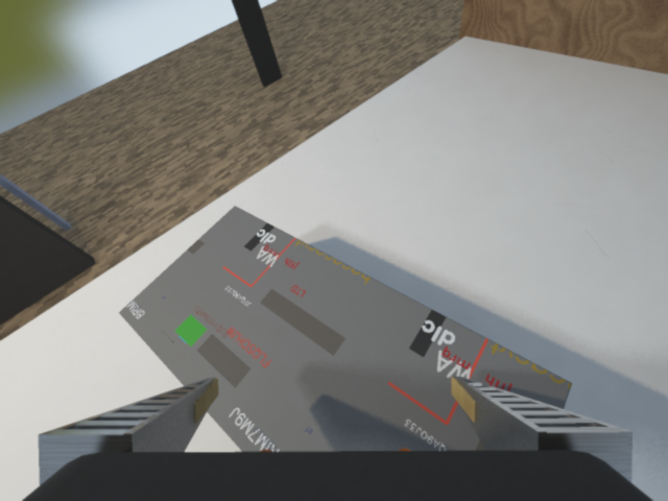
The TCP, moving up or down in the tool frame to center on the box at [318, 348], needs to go 4 millimeters up.
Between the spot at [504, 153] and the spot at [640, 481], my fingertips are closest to the spot at [640, 481].
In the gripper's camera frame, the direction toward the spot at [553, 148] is up.
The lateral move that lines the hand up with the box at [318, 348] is 9 millimeters to the left.
